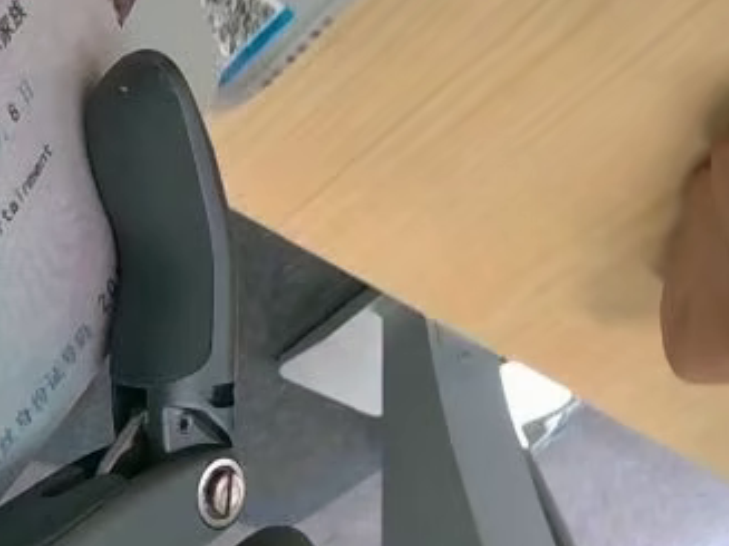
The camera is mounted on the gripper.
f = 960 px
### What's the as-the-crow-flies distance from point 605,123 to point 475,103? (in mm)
46 mm

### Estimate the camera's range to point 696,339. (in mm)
346 mm

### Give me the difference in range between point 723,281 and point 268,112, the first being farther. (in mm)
76 mm

